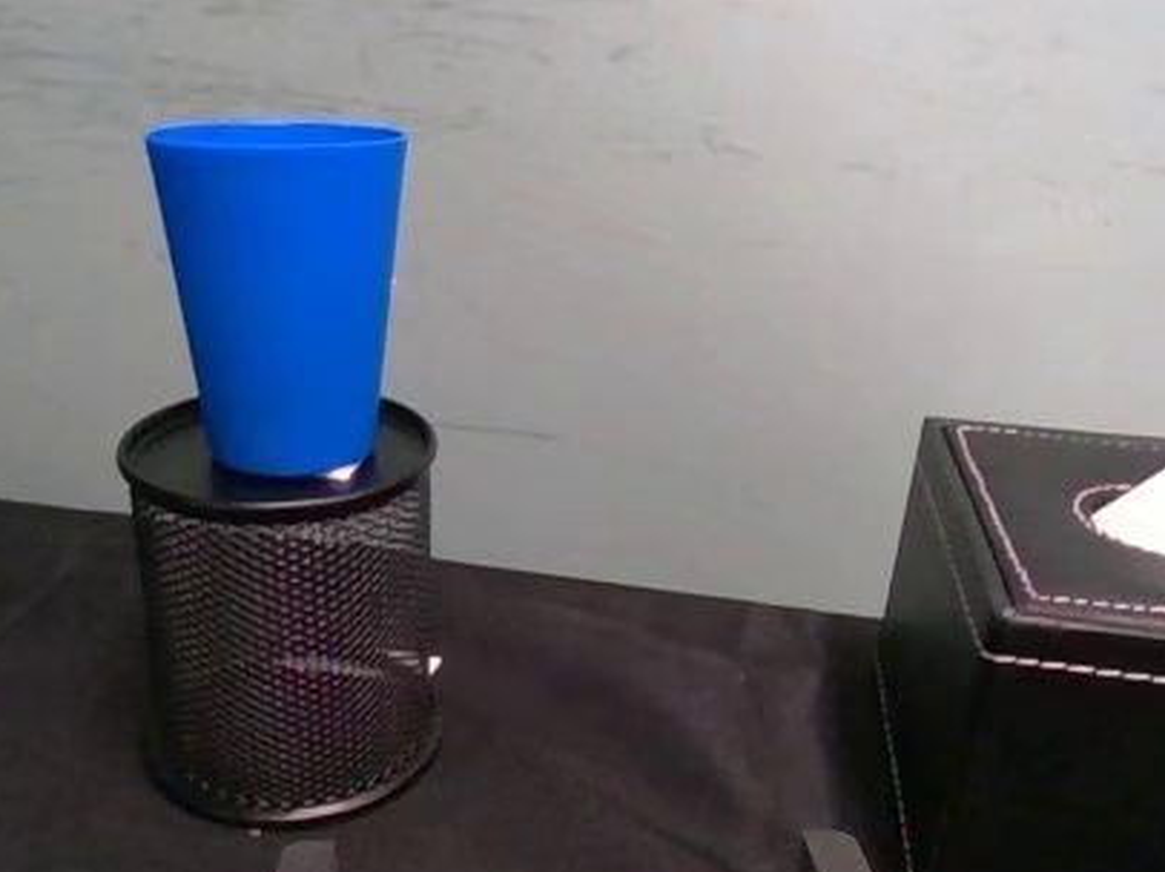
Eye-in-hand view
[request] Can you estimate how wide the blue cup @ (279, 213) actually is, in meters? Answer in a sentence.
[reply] The real-world width of the blue cup @ (279, 213) is close to 0.050m.
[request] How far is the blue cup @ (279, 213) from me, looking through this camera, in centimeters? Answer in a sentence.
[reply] Along the camera's viewing axis, the blue cup @ (279, 213) is 25.1cm out.
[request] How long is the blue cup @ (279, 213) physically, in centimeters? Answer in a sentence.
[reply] Physically, the blue cup @ (279, 213) is about 9.4cm in length.
